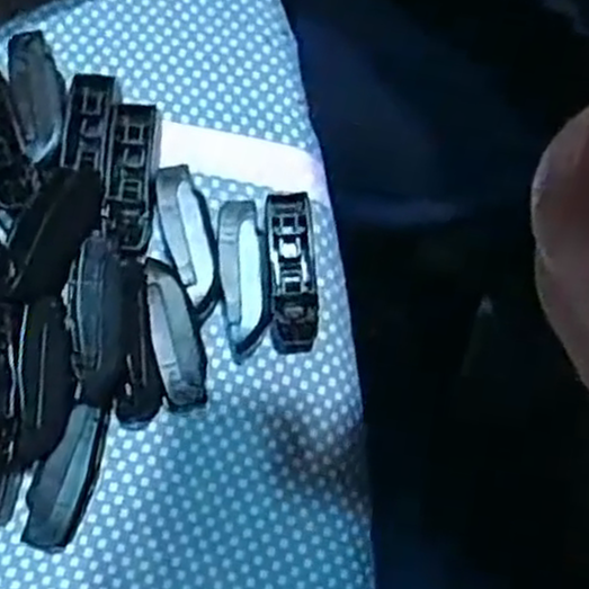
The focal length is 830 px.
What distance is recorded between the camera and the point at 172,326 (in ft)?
0.98

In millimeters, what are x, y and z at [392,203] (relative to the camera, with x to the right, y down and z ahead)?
(55, -51, 465)

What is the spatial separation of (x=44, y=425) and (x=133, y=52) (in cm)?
15.0

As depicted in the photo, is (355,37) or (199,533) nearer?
(199,533)

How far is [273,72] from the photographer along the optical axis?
1.085ft

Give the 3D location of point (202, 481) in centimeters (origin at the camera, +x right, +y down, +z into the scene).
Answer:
(-3.3, 6.7, 30.2)

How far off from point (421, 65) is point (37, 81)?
18.9 cm

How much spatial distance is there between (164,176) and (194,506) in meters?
0.12

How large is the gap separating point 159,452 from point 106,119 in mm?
125

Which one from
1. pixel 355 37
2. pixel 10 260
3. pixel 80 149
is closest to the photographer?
pixel 10 260

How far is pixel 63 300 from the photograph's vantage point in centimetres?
29.1

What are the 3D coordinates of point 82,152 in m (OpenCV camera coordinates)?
(-0.081, -0.054, 0.317)

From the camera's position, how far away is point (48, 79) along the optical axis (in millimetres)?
316

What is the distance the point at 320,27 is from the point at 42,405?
0.764 ft

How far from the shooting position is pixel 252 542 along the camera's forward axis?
29.7 cm

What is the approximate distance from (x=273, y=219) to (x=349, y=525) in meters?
0.11

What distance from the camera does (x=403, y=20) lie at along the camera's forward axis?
15.77 inches

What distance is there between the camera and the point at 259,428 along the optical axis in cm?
30.5

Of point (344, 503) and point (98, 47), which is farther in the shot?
point (98, 47)

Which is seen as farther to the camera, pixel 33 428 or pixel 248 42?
pixel 248 42

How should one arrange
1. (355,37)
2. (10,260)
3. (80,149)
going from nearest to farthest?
1. (10,260)
2. (80,149)
3. (355,37)

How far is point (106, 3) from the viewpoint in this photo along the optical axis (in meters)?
0.34

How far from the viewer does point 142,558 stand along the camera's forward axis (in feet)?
0.97
